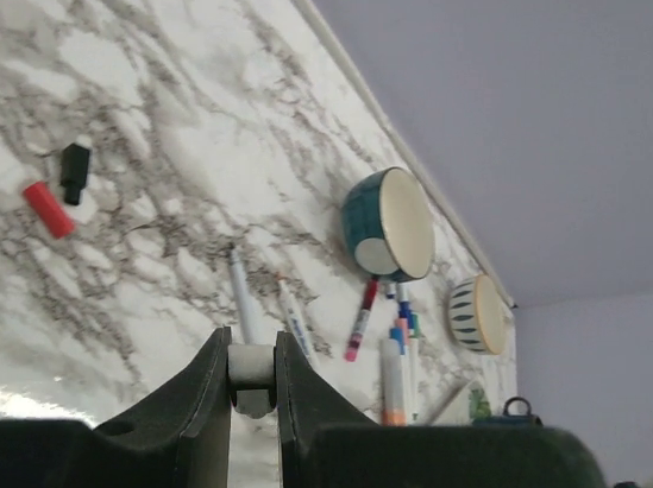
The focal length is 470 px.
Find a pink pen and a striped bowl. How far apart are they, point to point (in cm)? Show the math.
Pink pen: pixel (372, 285), depth ≈ 49.6 cm
Striped bowl: pixel (476, 317), depth ≈ 59.6 cm
Gap in the image plane ≈ 15.9 cm
Depth gap = 59.6 − 49.6 = 10.0 cm
Total distance = √(gap in the image plane² + depth gap²) = √(15.9² + 10.0²) = 18.8 cm
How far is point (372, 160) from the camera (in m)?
0.561
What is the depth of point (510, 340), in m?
0.878
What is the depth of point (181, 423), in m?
0.078
